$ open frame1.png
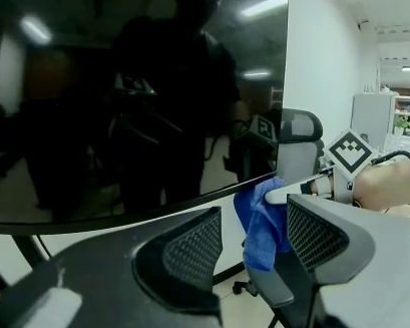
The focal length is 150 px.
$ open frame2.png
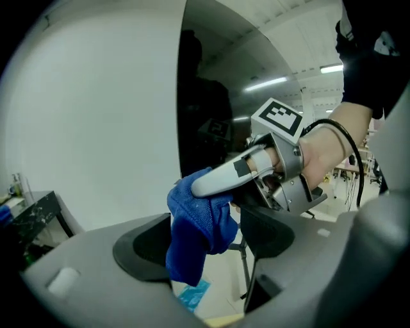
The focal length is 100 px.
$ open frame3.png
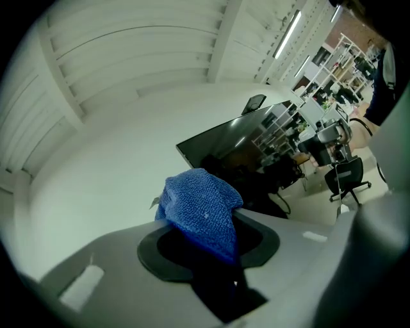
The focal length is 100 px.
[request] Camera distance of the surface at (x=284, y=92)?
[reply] 206.2 cm.
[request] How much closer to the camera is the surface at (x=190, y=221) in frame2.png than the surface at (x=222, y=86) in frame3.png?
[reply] 113.6 cm.
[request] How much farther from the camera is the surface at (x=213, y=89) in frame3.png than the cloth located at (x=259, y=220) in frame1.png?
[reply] 90.0 cm.
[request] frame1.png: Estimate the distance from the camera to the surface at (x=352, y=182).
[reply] 15.9 cm.
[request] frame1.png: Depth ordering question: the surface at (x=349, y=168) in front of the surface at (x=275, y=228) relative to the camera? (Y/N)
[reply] Y.
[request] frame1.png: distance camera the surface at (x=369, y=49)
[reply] 94.5 cm.
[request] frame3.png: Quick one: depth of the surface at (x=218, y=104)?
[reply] 101.4 cm.
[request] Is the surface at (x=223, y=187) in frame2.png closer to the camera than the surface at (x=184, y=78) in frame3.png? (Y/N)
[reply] Y.
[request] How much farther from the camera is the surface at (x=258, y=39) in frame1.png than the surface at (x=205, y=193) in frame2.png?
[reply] 4.2 cm.
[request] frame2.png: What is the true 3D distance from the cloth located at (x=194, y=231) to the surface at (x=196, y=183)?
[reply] 6.2 cm.
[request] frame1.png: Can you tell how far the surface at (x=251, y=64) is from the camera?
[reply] 17.6 cm.
